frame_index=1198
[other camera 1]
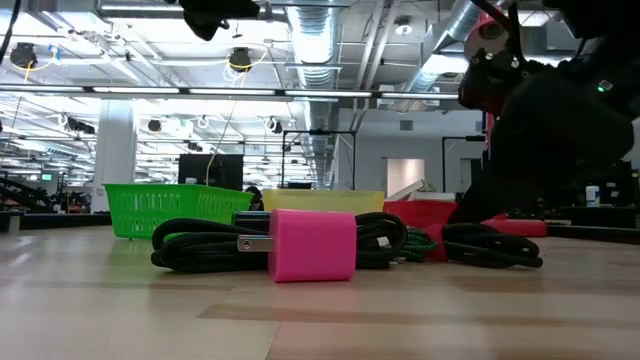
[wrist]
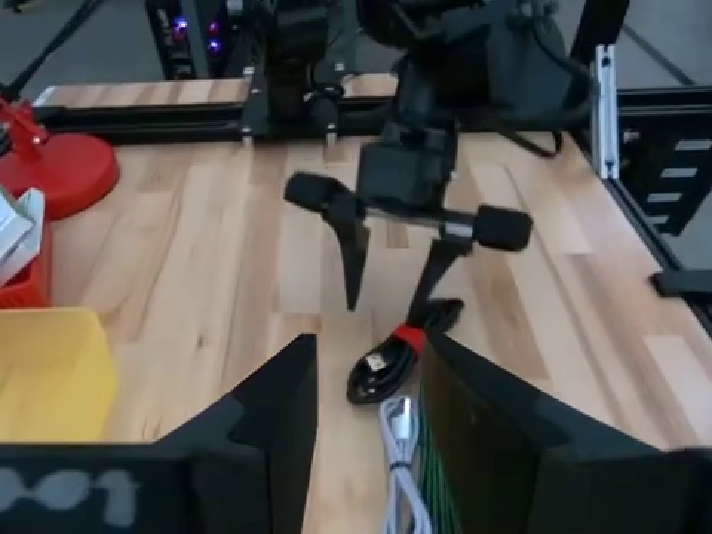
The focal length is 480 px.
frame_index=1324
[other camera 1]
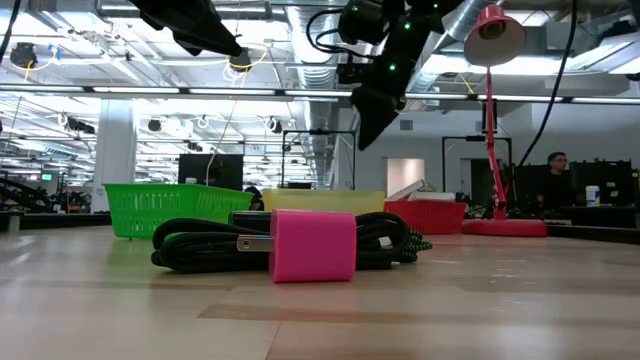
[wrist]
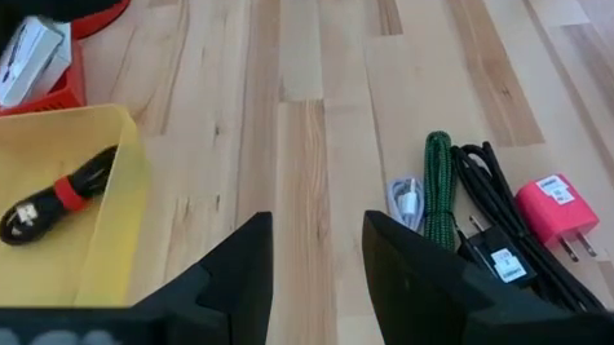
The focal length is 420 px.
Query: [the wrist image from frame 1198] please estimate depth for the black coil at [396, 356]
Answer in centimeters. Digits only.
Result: 36.7
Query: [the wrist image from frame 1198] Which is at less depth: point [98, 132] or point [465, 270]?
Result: point [465, 270]
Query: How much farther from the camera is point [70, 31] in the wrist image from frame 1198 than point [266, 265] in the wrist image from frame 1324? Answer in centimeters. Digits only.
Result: 297.8
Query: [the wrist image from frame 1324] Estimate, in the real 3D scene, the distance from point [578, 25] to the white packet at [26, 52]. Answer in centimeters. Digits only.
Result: 53.7
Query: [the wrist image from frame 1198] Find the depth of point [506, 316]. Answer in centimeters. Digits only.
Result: 42.4
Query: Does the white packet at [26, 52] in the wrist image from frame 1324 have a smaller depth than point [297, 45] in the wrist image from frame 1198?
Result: Yes
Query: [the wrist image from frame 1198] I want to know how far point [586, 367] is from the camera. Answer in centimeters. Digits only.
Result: 38.9
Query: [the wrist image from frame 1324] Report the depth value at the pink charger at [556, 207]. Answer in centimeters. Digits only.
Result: 28.6
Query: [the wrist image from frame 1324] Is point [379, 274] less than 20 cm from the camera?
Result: Yes
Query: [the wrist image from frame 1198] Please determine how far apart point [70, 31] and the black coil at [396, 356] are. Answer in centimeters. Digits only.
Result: 369.1
